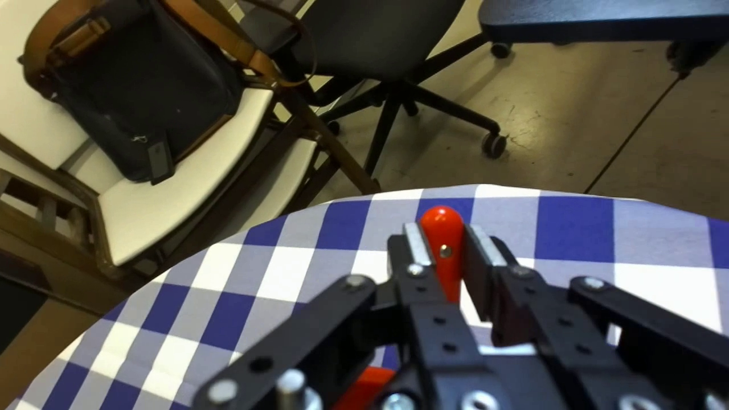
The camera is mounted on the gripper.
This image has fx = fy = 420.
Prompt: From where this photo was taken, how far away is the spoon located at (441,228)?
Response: I'd estimate 162 mm.

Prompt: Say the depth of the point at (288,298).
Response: Its depth is about 314 mm.

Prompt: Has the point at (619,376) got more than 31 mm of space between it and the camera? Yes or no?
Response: Yes

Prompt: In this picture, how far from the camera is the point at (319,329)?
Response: Estimated at 101 mm.

